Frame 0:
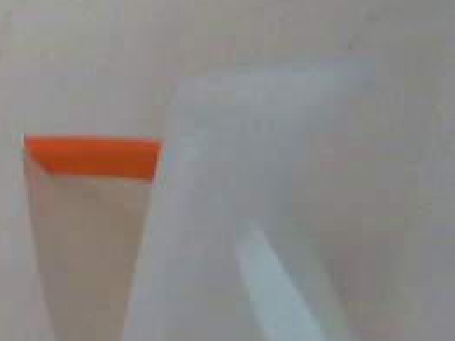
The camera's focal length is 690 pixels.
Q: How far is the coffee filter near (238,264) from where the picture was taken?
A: 32.2 cm.
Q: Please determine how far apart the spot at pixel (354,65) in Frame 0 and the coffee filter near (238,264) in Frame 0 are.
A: 11.5 cm.
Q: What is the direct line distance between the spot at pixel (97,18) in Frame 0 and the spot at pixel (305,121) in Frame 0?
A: 13.2 cm.
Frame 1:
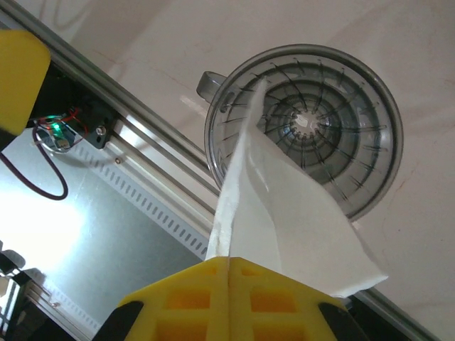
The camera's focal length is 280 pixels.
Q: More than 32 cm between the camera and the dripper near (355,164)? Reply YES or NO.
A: NO.
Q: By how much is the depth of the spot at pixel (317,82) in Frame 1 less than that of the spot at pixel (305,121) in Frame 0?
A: 19.2 cm.
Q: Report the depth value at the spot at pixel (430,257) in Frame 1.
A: 31.5 cm.
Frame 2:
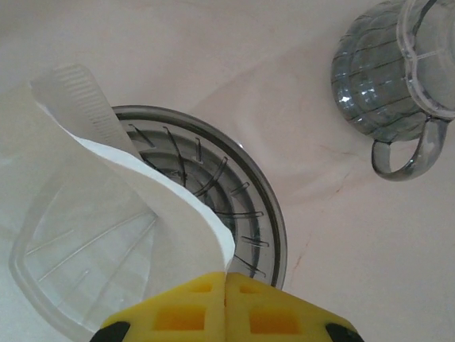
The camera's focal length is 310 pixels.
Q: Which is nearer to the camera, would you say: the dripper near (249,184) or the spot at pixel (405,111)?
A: The dripper near (249,184).
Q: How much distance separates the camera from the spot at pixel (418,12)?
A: 17.2 cm.
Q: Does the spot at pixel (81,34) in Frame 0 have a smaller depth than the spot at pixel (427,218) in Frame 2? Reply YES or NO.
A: NO.
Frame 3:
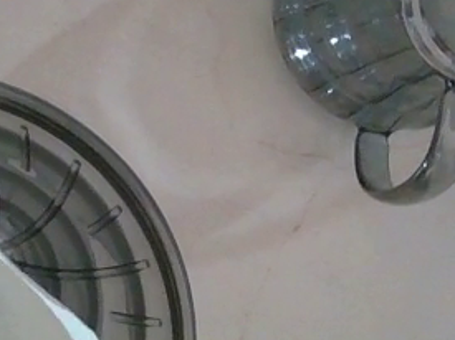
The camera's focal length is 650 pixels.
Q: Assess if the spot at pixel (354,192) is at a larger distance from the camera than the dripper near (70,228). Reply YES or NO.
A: YES.
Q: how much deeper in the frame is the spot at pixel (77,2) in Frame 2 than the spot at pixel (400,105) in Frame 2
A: 5.2 cm.
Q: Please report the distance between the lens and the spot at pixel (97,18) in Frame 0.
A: 38.8 cm.
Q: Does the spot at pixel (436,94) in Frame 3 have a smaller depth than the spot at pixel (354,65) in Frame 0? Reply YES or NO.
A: YES.
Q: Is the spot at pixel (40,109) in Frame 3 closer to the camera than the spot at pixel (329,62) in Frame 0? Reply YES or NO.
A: YES.
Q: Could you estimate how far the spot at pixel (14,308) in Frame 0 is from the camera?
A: 33.2 cm.
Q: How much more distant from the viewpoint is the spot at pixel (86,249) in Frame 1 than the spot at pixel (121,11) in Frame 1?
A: 18.6 cm.
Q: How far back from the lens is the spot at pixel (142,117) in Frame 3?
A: 29.1 cm.
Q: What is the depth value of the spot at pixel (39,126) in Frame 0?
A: 36.9 cm.
